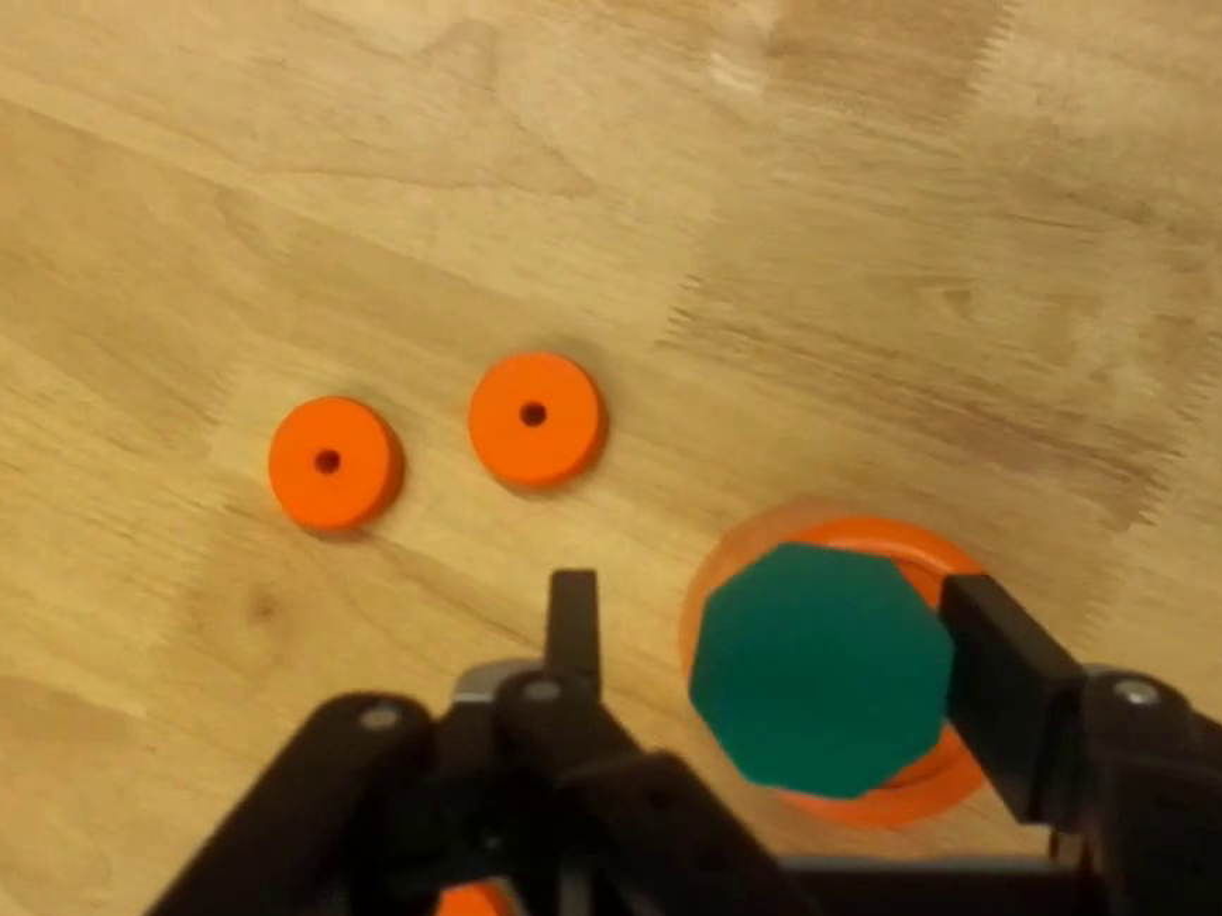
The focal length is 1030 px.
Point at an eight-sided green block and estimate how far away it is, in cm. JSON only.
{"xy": [822, 657], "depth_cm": 18.6}
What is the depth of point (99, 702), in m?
0.30
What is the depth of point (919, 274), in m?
0.28
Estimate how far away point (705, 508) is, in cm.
28.0
